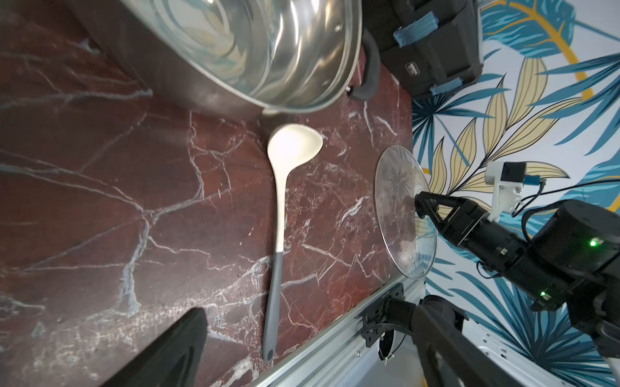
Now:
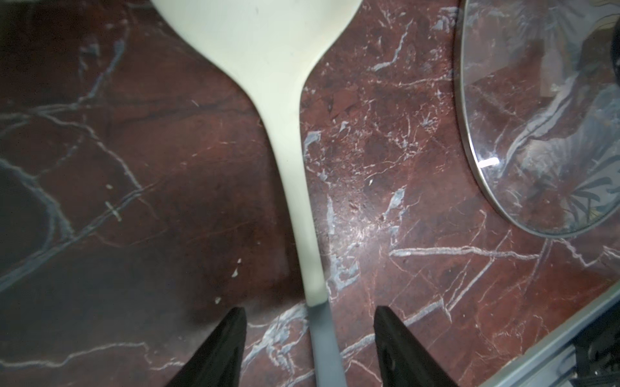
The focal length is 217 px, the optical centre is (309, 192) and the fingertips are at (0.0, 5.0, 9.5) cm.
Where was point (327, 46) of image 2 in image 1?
[302, 163]
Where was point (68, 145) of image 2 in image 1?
[214, 165]
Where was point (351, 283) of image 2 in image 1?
[287, 253]
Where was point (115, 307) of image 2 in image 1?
[205, 233]
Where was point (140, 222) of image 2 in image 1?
[226, 201]
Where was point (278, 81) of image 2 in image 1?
[283, 169]
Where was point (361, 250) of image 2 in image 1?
[293, 240]
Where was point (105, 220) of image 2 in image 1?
[215, 196]
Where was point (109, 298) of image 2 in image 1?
[205, 228]
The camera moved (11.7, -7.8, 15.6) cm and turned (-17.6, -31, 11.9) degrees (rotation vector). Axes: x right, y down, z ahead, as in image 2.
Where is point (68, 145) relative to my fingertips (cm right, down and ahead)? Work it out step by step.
Match in image 1: (214, 165)
Lens distortion: small
Corrected for the turn = (214, 165) rotated by (17.6, 31, -11.9) degrees = (324, 105)
Shift in x = 324 - 68 = 256 px
Pixels from centre = 324 - 309 = 15 px
Depth = (focal length * move right - pixels from centre * move ahead) / shift = (217 * 11.7 - 15 * 15.6) / 256 = (2538.9 - 234) / 256 = 2304.9 / 256 = 9.0 cm
Right of the camera ≈ -10.0 cm
Down from the camera ≈ -1.8 cm
Offset = (right, down, depth) - fingertips = (-10.0, -1.8, 9.0) - (0.0, 5.0, 9.5) = (-10.0, -6.8, -0.5) cm
Between the fingers? no
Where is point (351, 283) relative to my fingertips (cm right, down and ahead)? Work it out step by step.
Match in image 1: (287, 253)
Lens distortion: small
Corrected for the turn = (287, 253) rotated by (17.6, 31, -11.9) degrees = (417, 177)
Shift in y = 177 - 283 = -106 px
Pixels from centre = 177 - 192 = -15 px
Depth = (focal length * move down - pixels from centre * move ahead) / shift = (217 * (-7.8) - (-15) * 15.6) / (-106) = (-1692.6 - (-234)) / (-106) = -1458.6 / (-106) = 13.8 cm
Right of the camera ≈ 2.6 cm
Down from the camera ≈ 5.4 cm
Offset = (right, down, depth) - fingertips = (2.6, 5.4, 13.8) - (0.0, 5.0, 9.5) = (2.6, 0.4, 4.3) cm
Between the fingers? no
